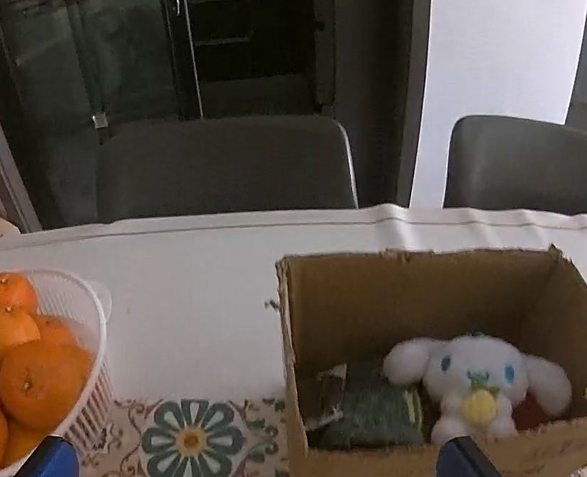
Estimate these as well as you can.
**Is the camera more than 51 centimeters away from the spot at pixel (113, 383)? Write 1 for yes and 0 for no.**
0

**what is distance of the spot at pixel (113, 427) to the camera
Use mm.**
approximately 346 millimeters

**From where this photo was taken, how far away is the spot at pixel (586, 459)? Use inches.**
approximately 9.2 inches

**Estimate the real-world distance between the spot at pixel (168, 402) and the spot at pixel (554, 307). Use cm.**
approximately 35.4 centimeters

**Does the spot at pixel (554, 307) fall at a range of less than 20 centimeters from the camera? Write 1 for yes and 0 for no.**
0

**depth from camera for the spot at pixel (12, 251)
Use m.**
approximately 0.567 meters

